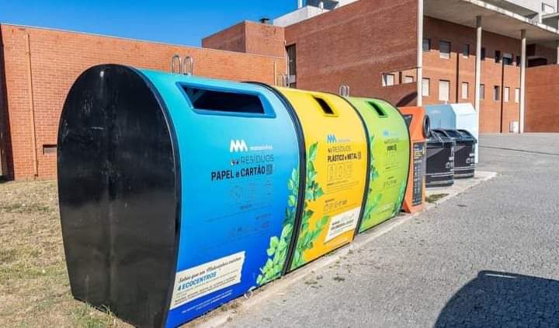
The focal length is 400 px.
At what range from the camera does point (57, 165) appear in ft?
10.1

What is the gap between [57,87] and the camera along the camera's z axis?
12.2 metres

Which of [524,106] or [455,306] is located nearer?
[455,306]

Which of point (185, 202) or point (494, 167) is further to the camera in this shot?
point (494, 167)

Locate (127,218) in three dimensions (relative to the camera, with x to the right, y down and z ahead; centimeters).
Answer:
(-99, 36, 264)

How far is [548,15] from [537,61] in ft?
13.1

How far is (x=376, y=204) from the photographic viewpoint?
16.5 ft

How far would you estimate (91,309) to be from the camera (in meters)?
3.01

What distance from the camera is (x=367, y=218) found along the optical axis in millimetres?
4898

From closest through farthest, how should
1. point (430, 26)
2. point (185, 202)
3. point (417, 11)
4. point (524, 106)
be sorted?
point (185, 202) → point (417, 11) → point (430, 26) → point (524, 106)

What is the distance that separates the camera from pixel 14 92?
37.7 ft

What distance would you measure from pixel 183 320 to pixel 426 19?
27.1 meters

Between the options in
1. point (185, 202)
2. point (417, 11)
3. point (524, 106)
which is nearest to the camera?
point (185, 202)

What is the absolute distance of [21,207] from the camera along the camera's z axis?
23.0 feet

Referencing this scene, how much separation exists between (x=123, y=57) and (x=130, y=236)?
1255 cm

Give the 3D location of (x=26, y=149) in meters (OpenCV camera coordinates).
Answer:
(-7.31, -0.41, 11.68)

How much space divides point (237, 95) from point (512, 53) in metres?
36.1

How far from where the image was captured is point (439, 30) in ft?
86.8

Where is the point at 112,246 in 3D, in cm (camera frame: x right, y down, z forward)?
(-115, 56, 277)

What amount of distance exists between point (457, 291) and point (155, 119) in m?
2.75

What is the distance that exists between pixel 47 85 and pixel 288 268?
1144cm

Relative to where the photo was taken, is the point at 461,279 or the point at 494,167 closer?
the point at 461,279

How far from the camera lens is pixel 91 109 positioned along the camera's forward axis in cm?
281
